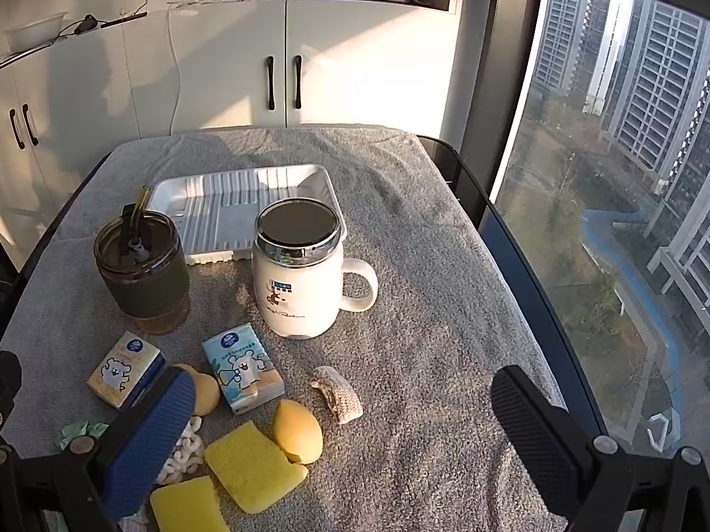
Q: Edge to edge, how wide is the white mug?
A: 91 mm.
Q: How long is the white mug please?
A: 132 mm.
Q: distance from camera to the white mug?
A: 299 mm.
Q: What's the depth of the grey towel in this frame?
A: 248 mm.
